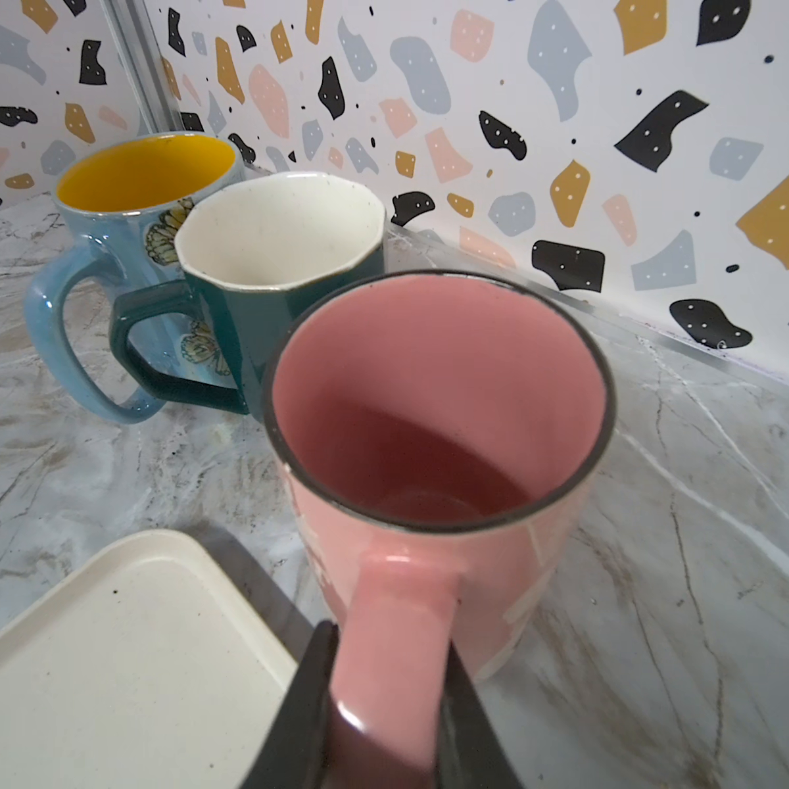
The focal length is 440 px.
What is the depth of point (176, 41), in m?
0.493
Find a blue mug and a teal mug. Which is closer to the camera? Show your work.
Blue mug: at (129, 192), depth ~ 24.2 cm
Teal mug: at (286, 237), depth ~ 21.0 cm
Compare the depths: 21.0 < 24.2
Closer: teal mug
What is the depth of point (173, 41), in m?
0.497
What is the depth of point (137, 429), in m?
0.258
